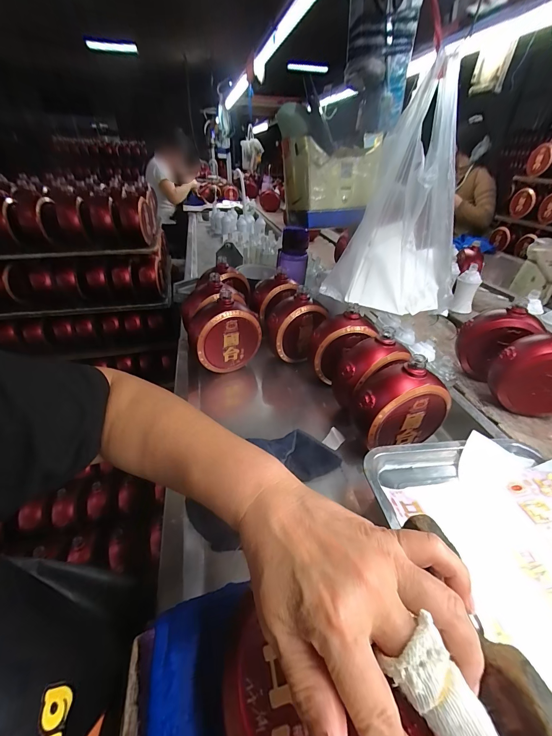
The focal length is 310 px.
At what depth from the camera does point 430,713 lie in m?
0.138

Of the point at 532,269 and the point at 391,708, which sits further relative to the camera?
the point at 532,269

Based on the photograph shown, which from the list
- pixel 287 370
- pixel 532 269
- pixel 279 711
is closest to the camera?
pixel 279 711

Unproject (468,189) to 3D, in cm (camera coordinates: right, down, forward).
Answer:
(113.3, -105.2, 180.5)

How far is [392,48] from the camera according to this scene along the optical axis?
0.481m

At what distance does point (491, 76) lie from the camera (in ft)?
3.587

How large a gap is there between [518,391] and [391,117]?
1.690 ft

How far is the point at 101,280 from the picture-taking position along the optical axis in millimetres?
973

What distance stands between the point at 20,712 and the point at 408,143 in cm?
64.7

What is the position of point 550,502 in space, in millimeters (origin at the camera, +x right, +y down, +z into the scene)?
(319, 157, 357)

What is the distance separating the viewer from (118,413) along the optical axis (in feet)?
0.894

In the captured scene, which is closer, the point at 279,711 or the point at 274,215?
the point at 279,711

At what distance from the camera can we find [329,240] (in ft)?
5.212

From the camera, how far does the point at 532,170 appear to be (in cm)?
158.9

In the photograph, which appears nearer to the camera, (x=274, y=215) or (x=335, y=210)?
(x=335, y=210)

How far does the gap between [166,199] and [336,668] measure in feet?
8.694

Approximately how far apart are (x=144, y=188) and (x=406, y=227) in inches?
39.11

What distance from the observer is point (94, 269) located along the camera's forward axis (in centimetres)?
93.8

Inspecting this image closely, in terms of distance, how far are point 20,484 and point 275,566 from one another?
199 mm

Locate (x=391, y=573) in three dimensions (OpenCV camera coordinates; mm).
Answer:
(61, 108, 162)

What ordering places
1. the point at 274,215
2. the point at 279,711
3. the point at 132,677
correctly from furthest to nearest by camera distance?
the point at 274,215 → the point at 132,677 → the point at 279,711

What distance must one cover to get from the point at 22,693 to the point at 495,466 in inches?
18.62

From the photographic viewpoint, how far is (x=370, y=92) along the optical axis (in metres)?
0.529
